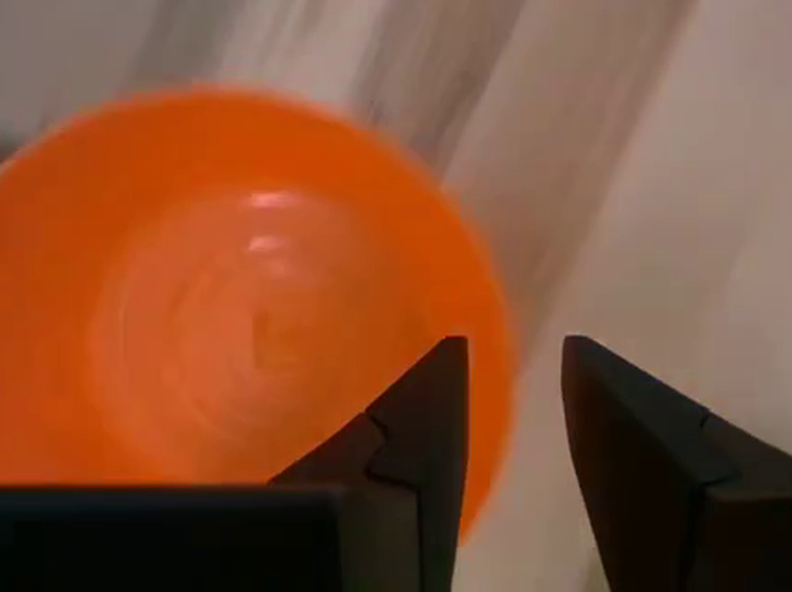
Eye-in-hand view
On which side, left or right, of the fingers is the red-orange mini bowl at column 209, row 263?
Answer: left
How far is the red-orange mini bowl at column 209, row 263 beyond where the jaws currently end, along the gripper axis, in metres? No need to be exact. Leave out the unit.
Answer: 0.05
